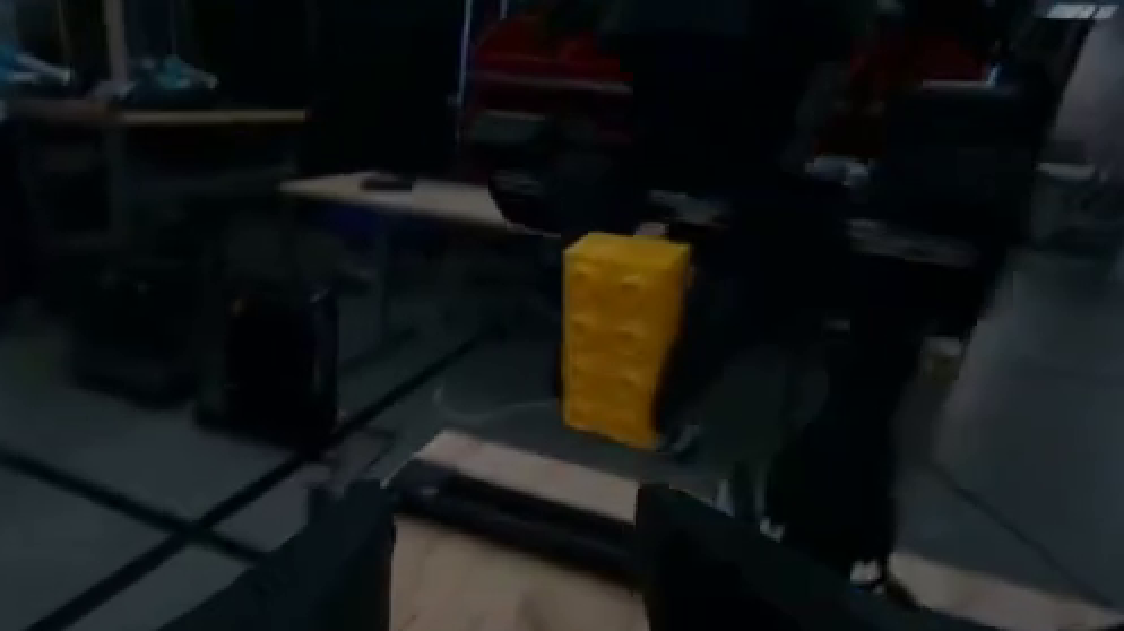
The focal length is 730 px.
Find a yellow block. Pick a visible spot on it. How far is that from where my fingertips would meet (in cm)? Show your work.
Where the fingertips would meet: pixel (525, 523), depth ≈ 11.0 cm
Yellow block: pixel (627, 335), depth ≈ 21.7 cm
Forward = object depth - fingertip depth = 21.7 - 11.0 = 10.7 cm
Right of the fingertips ≈ 4.0 cm
Down from the fingertips ≈ -3.7 cm
Distance = sqrt(forward^2 + right^2 + down^2) = sqrt(10.7^2 + 4.0^2 + (-3.7)^2) = 12.0 cm
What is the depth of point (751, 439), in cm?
270.1
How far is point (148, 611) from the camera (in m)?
1.75
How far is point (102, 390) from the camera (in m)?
2.86
